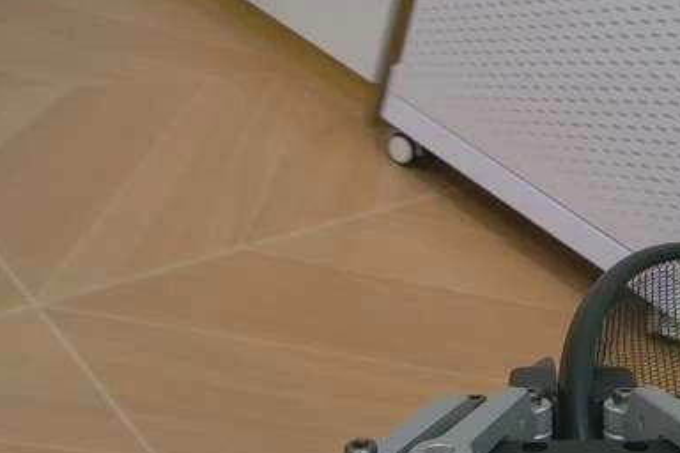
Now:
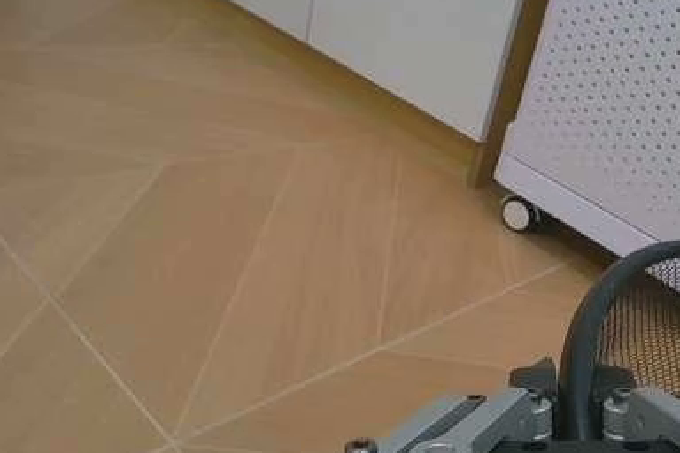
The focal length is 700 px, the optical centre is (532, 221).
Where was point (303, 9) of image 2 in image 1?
out of view
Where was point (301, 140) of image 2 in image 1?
[212, 74]
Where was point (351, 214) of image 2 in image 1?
[244, 139]
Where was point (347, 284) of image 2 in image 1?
[226, 195]
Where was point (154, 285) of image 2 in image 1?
[44, 183]
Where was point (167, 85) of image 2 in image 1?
[88, 18]
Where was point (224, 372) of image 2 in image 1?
[94, 254]
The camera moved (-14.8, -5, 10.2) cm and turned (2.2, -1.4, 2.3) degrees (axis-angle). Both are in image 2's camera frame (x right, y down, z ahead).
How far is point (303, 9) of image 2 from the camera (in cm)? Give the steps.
In image 1: out of view, so can't triangulate
Depth ≈ 112.9 cm
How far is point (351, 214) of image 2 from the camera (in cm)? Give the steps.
In image 1: (244, 139)
Lens distortion: small
With the camera's turn undone = (244, 139) rotated by (-2.2, 1.4, -2.3) degrees = (262, 178)
Disparity in x = 262 - 351 = -89 px
Pixels from centre = 262 - 532 = -270 px
Depth = (focal length × move right - pixels from centre × move ahead) / disparity = (700 × (-14.8) - (-270) × 10.2) / (-89) = (-10360 - (-2754)) / (-89) = -7606 / (-89) = 85.5 cm
